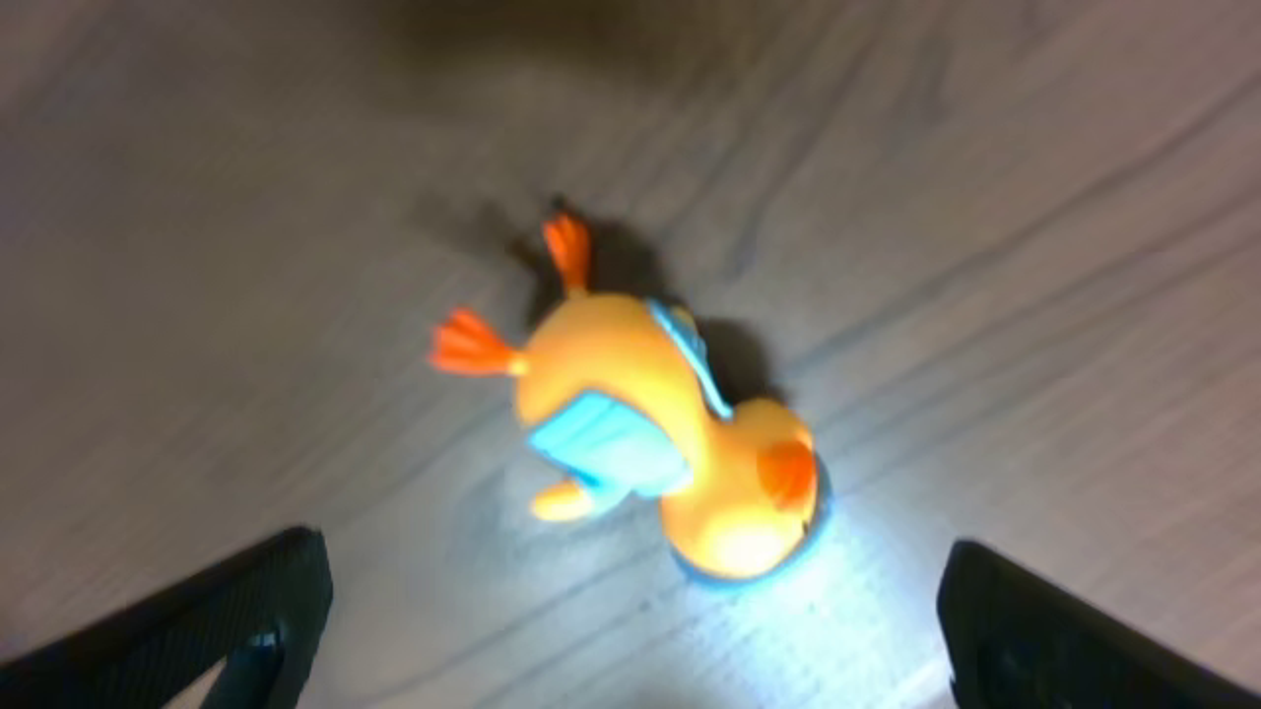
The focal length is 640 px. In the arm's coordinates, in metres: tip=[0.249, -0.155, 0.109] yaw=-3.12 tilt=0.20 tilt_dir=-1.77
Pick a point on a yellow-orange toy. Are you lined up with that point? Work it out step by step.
Yellow-orange toy: at (627, 416)
Going straight down, the gripper lands at: (613, 426)
Error right in the image ≈ 0.004 m
Error up in the image ≈ 0.002 m
Image right, in the arm's axes = (cos(yaw), sin(yaw)) = (cos(-3.12), sin(-3.12)) = (-1.000, -0.022)
Image up, in the arm's axes = (-sin(yaw), cos(yaw)) = (0.022, -1.000)
Move = error right × image right + error up × image up = 0.004 × (-1.000, -0.022) + 0.002 × (0.022, -1.000) = (-0.004, -0.002) m
Goal = tip + move = (0.249, -0.155) + (-0.004, -0.002) = (0.245, -0.157) m
Length of the move = √((-0.004)² + (-0.002)²) = 0.004 m
Lined up (within 0.02 m)? 0.004 < 0.02, so yes
